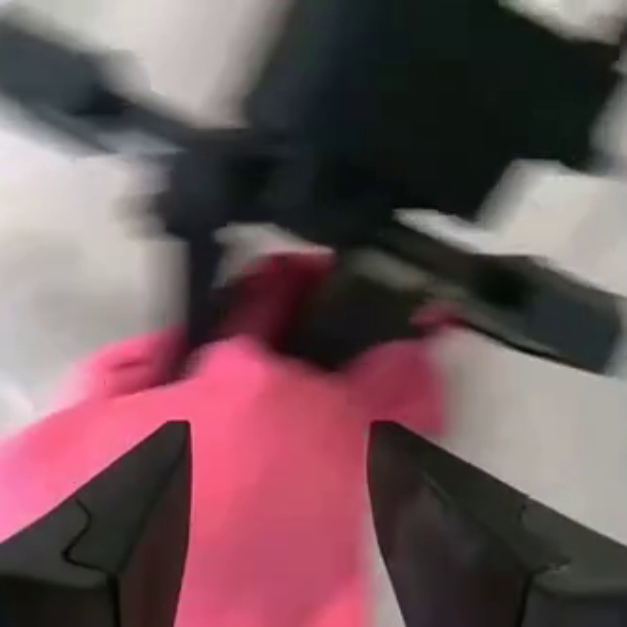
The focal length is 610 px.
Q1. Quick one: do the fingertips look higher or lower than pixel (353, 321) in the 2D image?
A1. lower

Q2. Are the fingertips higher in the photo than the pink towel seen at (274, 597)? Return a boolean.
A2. true

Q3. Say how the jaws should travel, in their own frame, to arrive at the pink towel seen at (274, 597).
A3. right by 0.2 centimeters, down by 7.0 centimeters, forward by 4.1 centimeters

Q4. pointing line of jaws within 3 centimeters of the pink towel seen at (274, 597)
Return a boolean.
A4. false

